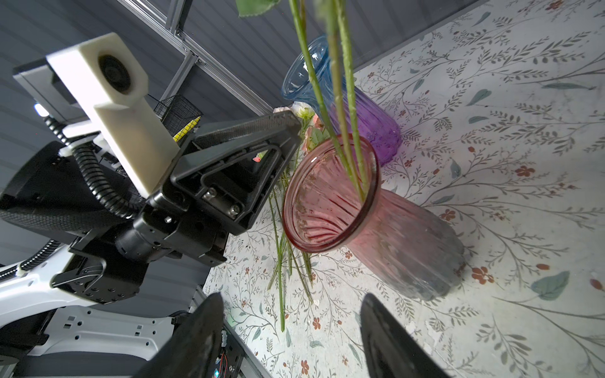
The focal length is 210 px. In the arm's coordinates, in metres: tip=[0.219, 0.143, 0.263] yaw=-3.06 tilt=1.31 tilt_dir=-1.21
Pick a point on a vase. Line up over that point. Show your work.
Vase: at (410, 248)
Where the gripper would land: (457, 350)
Gap right in the image ≈ 0.020 m (measured parallel to the ground, though from here the point appears left of the landing spot)
Gap up in the image ≈ 0.065 m
Image right, in the arm's axes = (cos(yaw), sin(yaw)) = (cos(-3.06), sin(-3.06)) = (-0.997, -0.082)
Image up, in the arm's axes = (-sin(yaw), cos(yaw)) = (0.082, -0.997)
Move = gap right · image right + gap up · image up = 0.020 · (-0.997, -0.082) + 0.065 · (0.082, -0.997) = (-0.015, -0.066) m
Target = tip + move = (0.219, 0.143) + (-0.015, -0.066) = (0.204, 0.077) m
Distance to move = √((-0.015)² + (-0.066)²) = 0.068 m
Already lined up (within 0.02 m)? 0.068 ≥ 0.02, so no
